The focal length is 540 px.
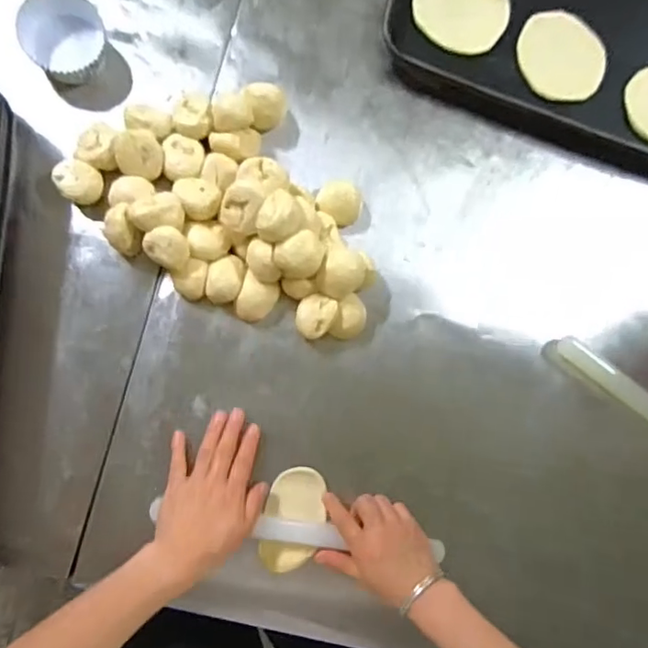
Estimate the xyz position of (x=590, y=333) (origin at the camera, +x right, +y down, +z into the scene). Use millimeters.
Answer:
(328, 17, 645)

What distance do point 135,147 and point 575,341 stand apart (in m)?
0.536

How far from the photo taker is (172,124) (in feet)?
2.108

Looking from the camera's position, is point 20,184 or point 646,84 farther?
point 646,84

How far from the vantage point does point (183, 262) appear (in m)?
0.592

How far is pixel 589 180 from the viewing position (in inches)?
27.50

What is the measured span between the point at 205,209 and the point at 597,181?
0.478 metres

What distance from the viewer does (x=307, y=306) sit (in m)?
0.603

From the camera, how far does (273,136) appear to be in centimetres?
67.0

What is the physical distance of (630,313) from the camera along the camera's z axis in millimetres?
645

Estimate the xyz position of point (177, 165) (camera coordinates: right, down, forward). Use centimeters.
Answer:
(-15.1, -15.7, 63.2)

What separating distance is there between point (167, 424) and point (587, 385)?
498 millimetres

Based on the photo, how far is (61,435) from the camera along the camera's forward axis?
576mm

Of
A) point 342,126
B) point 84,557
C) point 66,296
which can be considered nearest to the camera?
point 84,557

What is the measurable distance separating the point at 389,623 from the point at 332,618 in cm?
6.5

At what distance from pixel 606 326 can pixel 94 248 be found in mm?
595

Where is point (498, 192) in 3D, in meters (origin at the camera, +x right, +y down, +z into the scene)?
(0.217, -0.151, 0.687)

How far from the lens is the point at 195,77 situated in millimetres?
678

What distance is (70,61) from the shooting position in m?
0.649

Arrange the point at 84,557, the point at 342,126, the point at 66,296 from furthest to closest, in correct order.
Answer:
the point at 342,126
the point at 66,296
the point at 84,557

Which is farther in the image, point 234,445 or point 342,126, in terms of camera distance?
point 342,126

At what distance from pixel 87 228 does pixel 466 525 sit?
539mm
